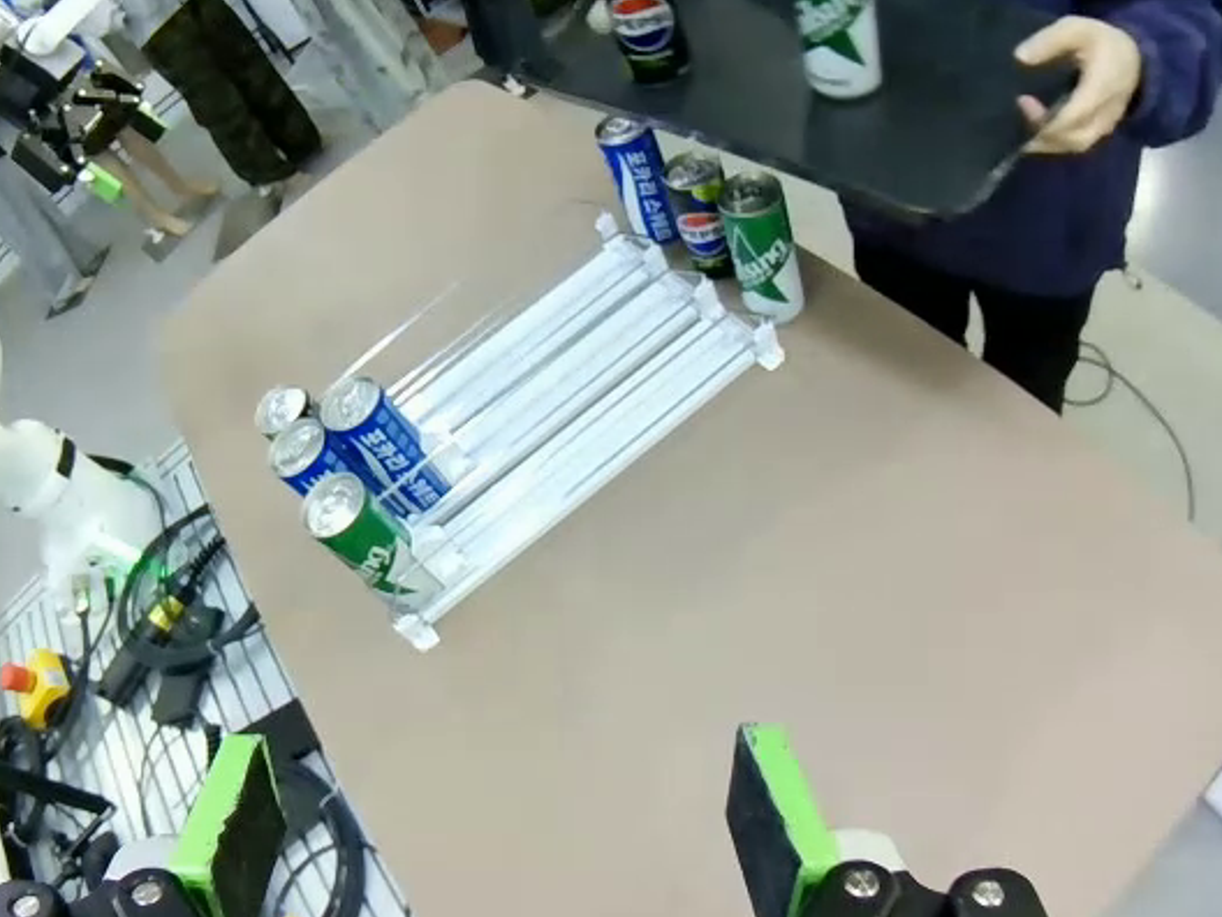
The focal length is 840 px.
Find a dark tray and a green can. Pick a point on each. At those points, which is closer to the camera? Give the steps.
Dark tray: pixel (924, 149), depth: about 46.9 cm
Green can: pixel (348, 522), depth: about 55.9 cm
Comparison: 46.9 < 55.9
Closer: dark tray
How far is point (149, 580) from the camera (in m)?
1.02
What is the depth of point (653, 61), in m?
0.59
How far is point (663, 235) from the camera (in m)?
0.77
